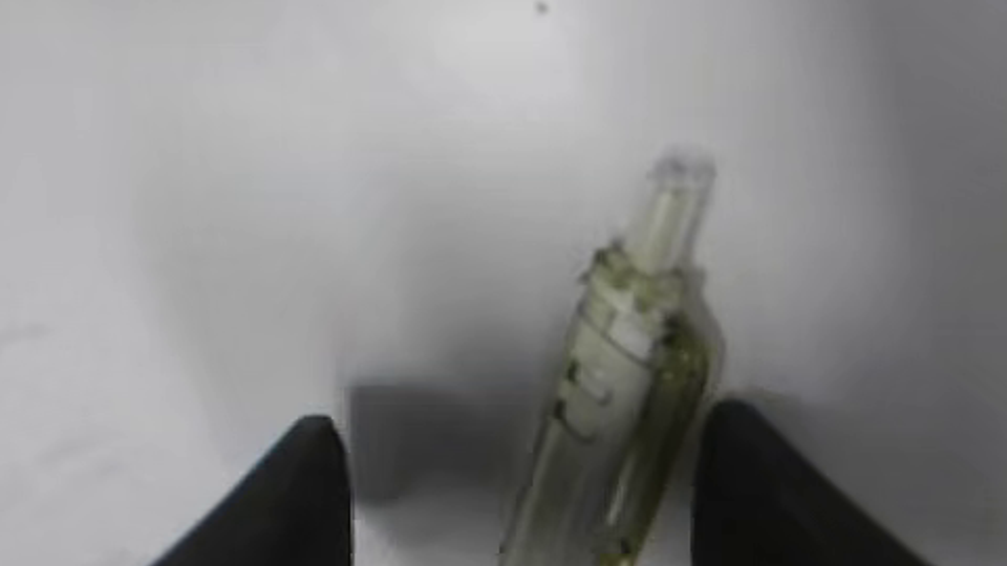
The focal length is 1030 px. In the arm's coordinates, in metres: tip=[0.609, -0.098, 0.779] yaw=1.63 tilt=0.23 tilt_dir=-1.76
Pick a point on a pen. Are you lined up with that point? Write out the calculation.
Pen: at (601, 447)
Spot straight below the gripper: (527, 495)
Offset right in the picture ≈ 0.010 m
Offset up in the picture ≈ 0.011 m
Picture right, in the arm's axes = (cos(yaw), sin(yaw)) = (cos(1.63), sin(1.63)) = (-0.059, 0.998)
Picture up, in the arm's axes = (-sin(yaw), cos(yaw)) = (-0.998, -0.059)
Move = offset right * picture right + offset up * picture up = 0.010 * (-0.059, 0.998) + 0.011 * (-0.998, -0.059) = (-0.012, 0.009) m
New position = tip + move = (0.609, -0.098) + (-0.012, 0.009) = (0.597, -0.089) m
Length of the move = sqrt((-0.012)^2 + 0.009^2) = 0.015 m
Lined up (within 0.02 m)? 0.015 < 0.02, so yes
